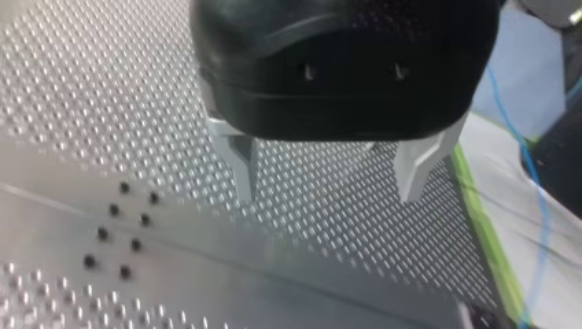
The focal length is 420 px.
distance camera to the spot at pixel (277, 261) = 0.459 meters
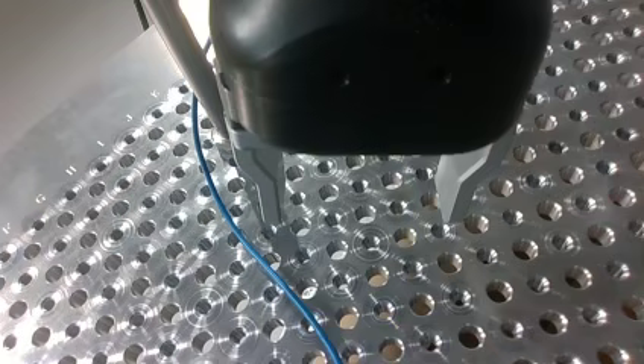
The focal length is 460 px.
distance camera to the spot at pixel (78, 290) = 0.202 meters
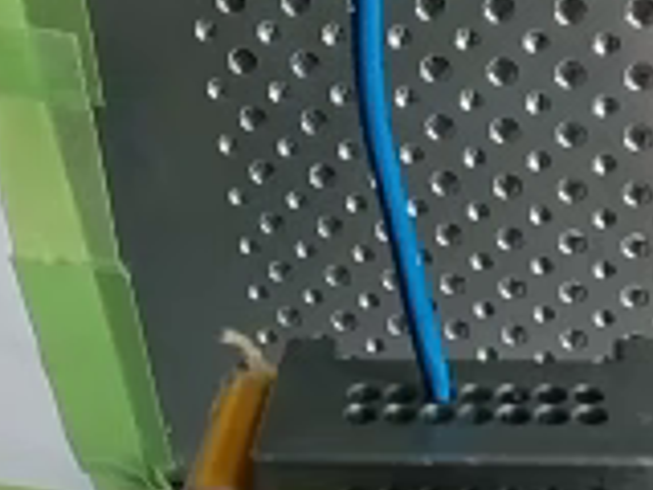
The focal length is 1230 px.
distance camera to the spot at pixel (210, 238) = 0.422 meters
